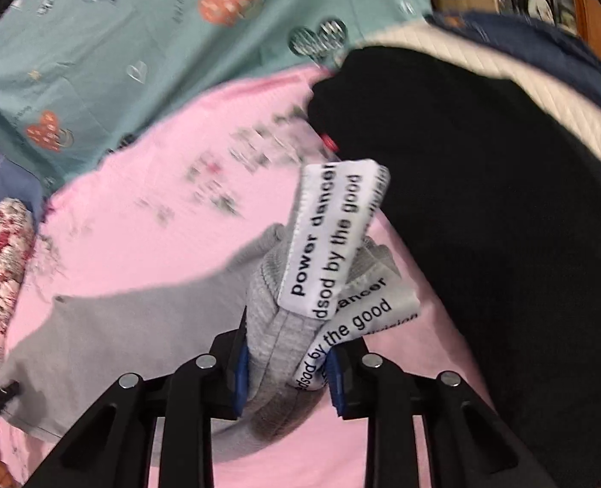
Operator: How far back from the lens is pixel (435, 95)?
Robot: 9.2 inches
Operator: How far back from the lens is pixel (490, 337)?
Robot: 5.6 inches
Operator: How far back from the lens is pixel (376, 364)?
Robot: 3.0 inches
